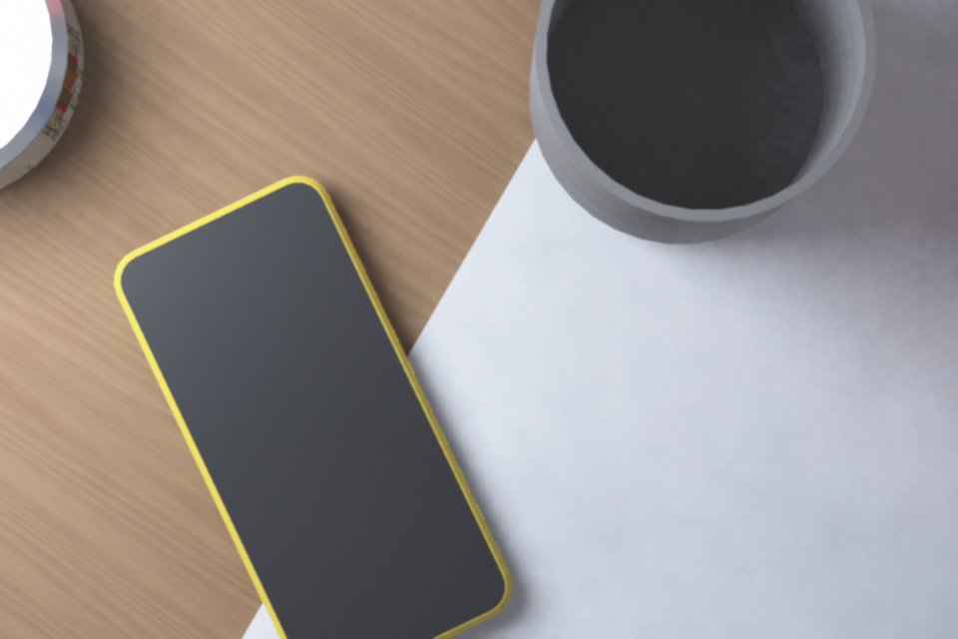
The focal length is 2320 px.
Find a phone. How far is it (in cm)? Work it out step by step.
Location: (311, 423)
Endpoints: (208, 484), (419, 383)
Span in the image = √((419 - 208)² + (484 - 383)²) = 234 px
Physical span ≈ 6.9 cm
Distance from the camera = focal length · physical span / span in the image = 2320 · 6.9 / 234 = 68.4 cm
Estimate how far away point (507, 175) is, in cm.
69.8
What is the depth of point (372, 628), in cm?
68.2
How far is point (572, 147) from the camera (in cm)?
61.6
